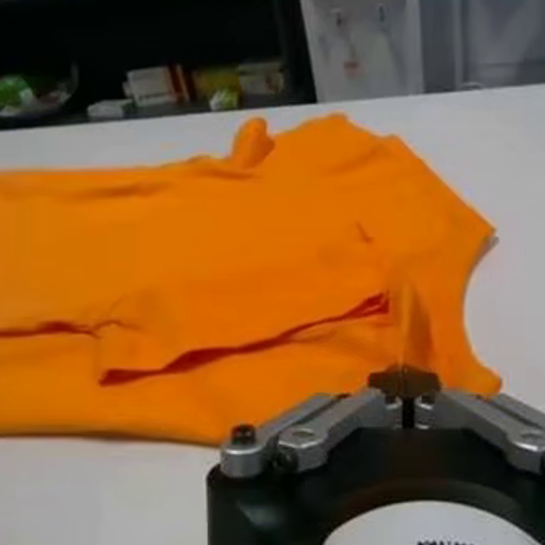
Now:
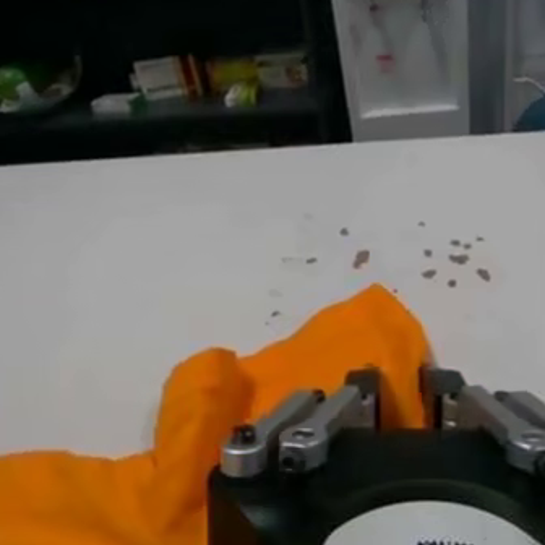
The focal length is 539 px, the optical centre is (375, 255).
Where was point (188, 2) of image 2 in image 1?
[177, 18]
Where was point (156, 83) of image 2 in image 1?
[147, 90]
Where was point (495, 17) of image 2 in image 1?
[450, 31]
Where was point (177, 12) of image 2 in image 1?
[166, 27]
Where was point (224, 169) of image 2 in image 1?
[213, 122]
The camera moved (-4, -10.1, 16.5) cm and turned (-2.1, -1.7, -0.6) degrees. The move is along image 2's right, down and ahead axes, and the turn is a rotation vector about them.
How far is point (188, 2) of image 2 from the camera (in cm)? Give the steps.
In image 1: (177, 18)
Lens distortion: small
With the camera's turn undone = (177, 18) rotated by (2.1, 1.7, 0.6) degrees = (194, -5)
Shift in y = -5 - 2 = -7 px, too small to triangulate
Depth by eye: about 153.5 cm
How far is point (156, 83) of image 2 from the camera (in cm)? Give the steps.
In image 1: (147, 90)
Lens distortion: small
With the camera's turn undone = (147, 90) rotated by (2.1, 1.7, 0.6) degrees = (165, 68)
Shift in y = 68 - 83 = -15 px
Pixels from centre = 68 - 255 = -187 px
Depth = (focal length * move down - pixels from centre * move ahead) / shift = (539 * (-10.1) - (-187) * 16.5) / (-15) = (-5443.9 - (-3085.5)) / (-15) = -2358.4 / (-15) = 157.2 cm
